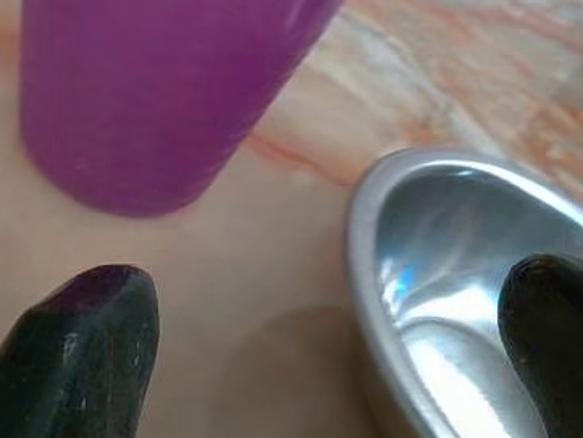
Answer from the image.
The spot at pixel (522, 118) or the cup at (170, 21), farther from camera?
spot at pixel (522, 118)
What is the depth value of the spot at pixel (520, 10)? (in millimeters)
498
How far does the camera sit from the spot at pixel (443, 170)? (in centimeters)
17.5
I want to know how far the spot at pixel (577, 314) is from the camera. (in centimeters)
8.2
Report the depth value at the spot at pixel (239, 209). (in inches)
7.4
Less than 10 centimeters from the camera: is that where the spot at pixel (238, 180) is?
no
